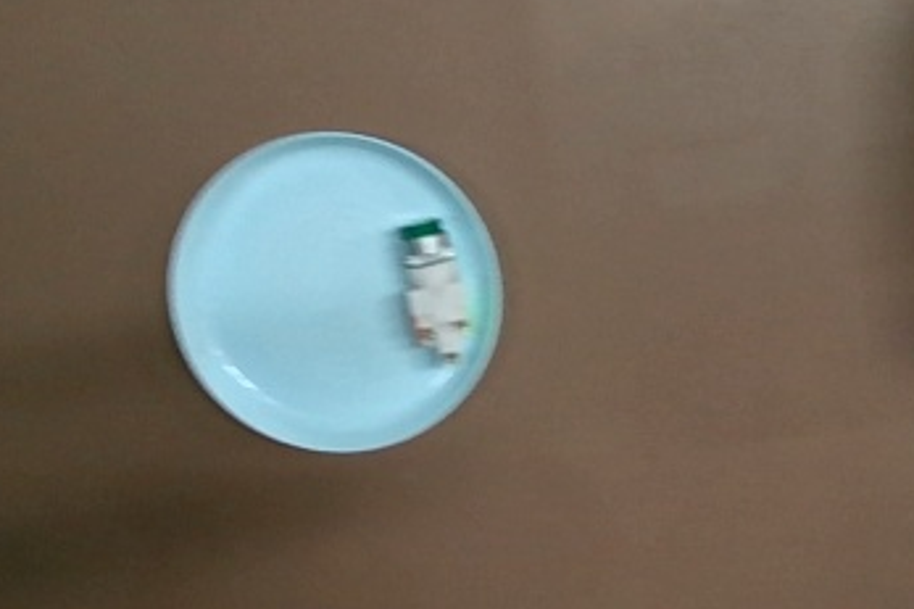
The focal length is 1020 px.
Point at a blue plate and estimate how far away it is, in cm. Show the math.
Pixel: (285, 283)
Endpoints: (169, 292), (501, 292)
Size in the image = 501 - 169 = 332 px
Actual size ~ 18.8 cm
Depth = focal length * actual size / size in the image = 1020 * 18.8 / 332 = 57.8 cm
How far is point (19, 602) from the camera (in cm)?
63.3
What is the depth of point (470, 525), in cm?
62.8
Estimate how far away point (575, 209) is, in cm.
58.5
